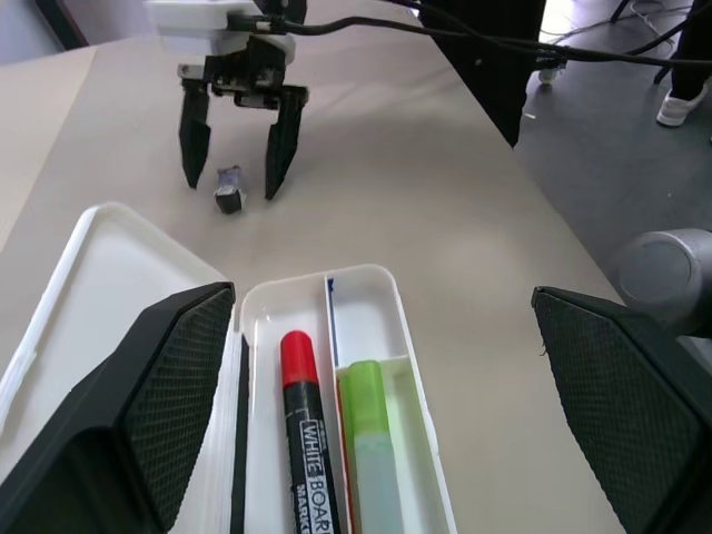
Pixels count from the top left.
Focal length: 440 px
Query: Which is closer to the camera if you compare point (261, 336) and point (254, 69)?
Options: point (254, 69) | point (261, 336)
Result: point (261, 336)
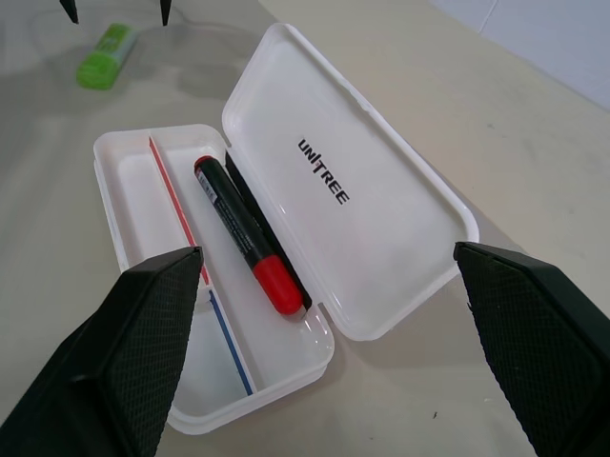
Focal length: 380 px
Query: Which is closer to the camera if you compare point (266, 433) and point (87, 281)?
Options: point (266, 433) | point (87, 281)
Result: point (266, 433)
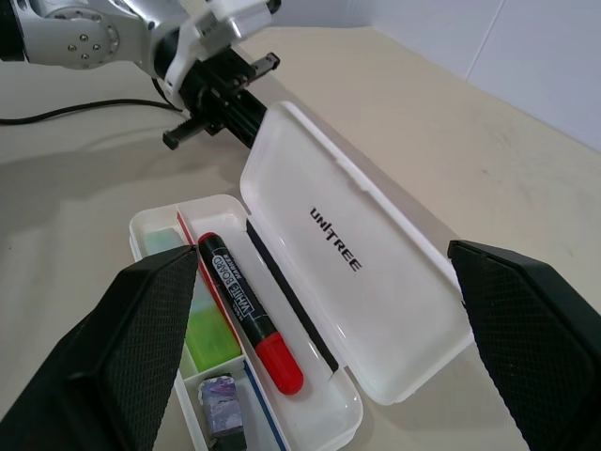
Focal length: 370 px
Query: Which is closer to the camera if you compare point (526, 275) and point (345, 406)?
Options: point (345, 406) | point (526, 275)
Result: point (526, 275)
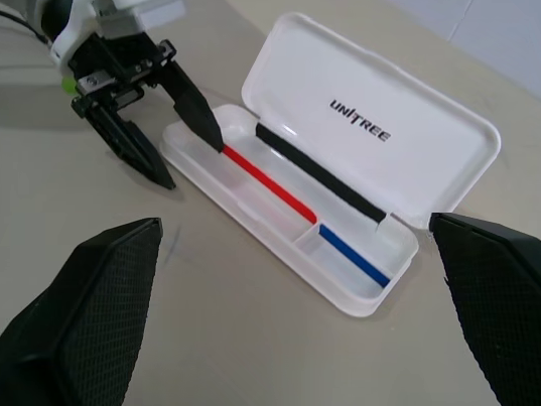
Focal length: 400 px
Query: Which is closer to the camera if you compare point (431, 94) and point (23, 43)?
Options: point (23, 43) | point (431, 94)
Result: point (431, 94)
